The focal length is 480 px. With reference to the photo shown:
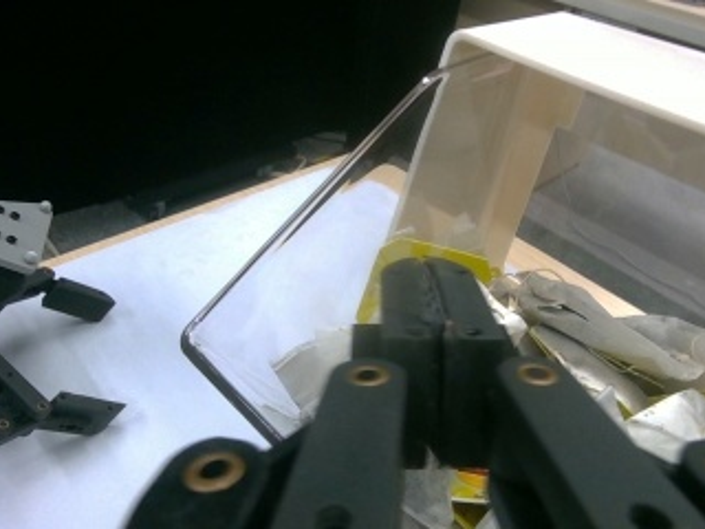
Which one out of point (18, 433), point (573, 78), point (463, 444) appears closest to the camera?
point (463, 444)

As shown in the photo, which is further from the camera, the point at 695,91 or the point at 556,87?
the point at 556,87

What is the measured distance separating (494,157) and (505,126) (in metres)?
0.013

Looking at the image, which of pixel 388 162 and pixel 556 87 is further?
pixel 556 87

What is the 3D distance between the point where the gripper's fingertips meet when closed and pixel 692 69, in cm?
9.9

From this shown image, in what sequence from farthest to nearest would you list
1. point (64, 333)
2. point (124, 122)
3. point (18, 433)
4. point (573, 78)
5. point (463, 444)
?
point (124, 122) > point (64, 333) > point (18, 433) > point (573, 78) > point (463, 444)

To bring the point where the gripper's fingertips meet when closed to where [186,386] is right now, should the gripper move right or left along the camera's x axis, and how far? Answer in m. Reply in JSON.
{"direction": "left", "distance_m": 0.126}

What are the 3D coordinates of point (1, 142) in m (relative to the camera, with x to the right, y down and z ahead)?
(-0.795, -0.278, 1.124)

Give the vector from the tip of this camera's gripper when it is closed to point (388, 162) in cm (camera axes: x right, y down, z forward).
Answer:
(-0.5, -3.5, 2.0)

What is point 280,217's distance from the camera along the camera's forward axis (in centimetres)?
48.3

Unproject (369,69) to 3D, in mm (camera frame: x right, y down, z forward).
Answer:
(50, -568, 1390)

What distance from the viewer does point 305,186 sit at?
52.9 centimetres

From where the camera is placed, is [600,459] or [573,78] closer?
[600,459]

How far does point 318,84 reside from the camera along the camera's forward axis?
1.583m

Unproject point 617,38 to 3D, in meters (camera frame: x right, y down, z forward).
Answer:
(0.082, -0.069, 0.142)

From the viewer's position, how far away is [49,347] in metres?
0.340

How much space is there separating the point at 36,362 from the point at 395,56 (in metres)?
1.279

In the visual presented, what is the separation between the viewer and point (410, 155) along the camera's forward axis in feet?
0.458

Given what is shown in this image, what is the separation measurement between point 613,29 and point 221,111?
141.3cm

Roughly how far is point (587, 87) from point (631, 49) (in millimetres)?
42

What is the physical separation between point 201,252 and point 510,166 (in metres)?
0.314

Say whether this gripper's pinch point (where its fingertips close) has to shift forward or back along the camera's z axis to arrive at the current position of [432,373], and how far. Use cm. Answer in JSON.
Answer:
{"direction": "back", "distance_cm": 3.1}

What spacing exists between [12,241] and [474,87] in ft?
0.760

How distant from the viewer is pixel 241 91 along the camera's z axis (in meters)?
1.428

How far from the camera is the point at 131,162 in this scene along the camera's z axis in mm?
1353

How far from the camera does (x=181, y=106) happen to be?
1.341 metres

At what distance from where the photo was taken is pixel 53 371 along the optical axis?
12.84 inches
